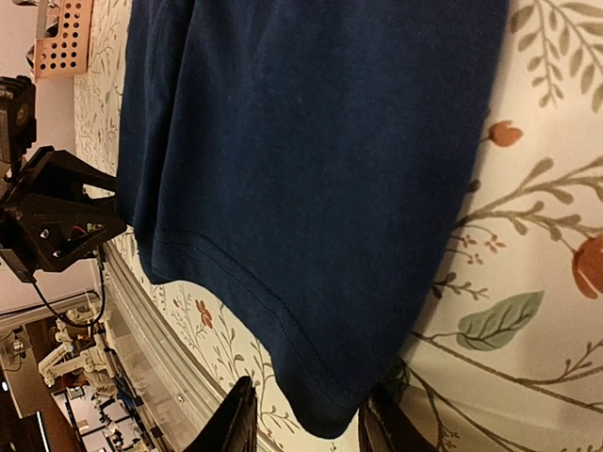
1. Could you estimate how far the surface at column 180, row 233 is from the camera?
Depth: 5.2 inches.
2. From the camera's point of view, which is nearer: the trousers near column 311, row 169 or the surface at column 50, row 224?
That's the trousers near column 311, row 169.
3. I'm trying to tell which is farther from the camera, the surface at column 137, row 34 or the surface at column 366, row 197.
Farther: the surface at column 137, row 34
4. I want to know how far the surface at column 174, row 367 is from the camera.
10.6 inches.
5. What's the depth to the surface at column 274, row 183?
Somewhere near 3.7 inches.
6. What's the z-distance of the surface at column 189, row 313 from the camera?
It's about 7.6 inches away.
